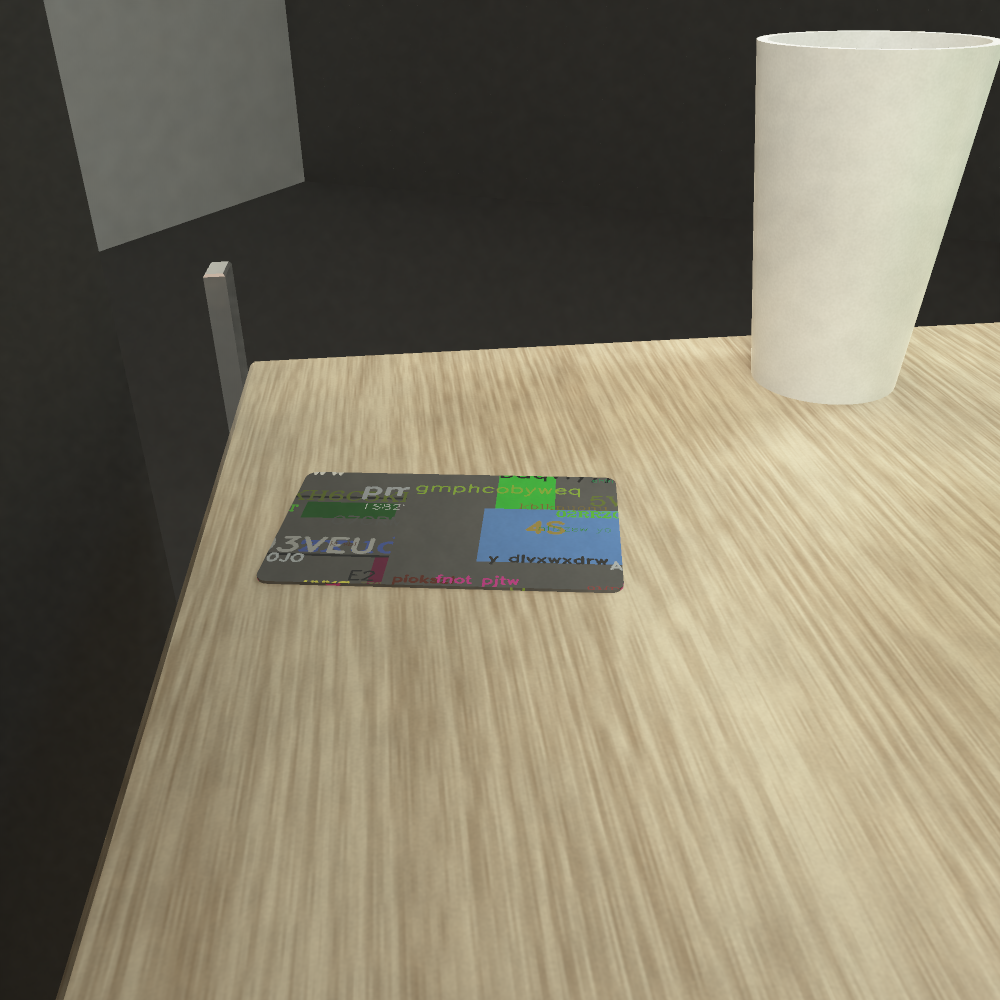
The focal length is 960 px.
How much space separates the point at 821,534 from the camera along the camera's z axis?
0.240m

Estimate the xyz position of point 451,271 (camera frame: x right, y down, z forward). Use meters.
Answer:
(-0.151, -0.711, 2.999)

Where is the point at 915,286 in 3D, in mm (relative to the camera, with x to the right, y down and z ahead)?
(125, -64, 290)

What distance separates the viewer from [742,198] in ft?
11.421

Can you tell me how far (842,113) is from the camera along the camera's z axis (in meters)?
0.261

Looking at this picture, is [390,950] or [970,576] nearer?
[390,950]

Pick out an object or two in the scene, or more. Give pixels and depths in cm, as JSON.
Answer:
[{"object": "card", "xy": [450, 533], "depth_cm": 24.2}]

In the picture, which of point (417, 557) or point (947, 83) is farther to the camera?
point (947, 83)

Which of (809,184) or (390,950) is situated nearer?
(390,950)

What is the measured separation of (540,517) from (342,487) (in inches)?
2.21

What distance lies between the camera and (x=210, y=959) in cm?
14.1

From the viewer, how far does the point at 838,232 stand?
0.278m

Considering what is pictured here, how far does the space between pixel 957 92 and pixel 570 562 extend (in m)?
0.164

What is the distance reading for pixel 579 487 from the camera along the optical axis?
10.29 inches

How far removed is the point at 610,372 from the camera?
33.4 cm

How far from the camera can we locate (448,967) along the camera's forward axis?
0.457ft

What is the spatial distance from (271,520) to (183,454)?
177.4 centimetres

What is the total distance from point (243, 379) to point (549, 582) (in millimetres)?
1549
